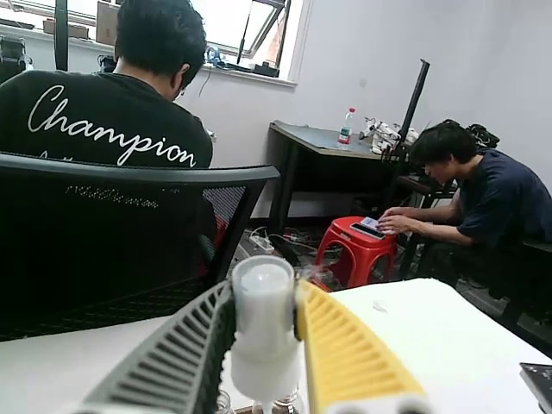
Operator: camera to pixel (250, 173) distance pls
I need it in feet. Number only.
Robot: 1.8
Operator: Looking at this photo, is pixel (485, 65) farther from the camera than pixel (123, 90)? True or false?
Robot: True
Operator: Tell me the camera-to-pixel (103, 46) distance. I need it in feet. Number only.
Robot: 5.6
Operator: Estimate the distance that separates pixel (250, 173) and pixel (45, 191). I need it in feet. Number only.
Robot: 0.8
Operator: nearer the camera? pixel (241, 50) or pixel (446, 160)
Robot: pixel (446, 160)
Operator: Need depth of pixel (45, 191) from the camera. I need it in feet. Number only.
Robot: 1.5
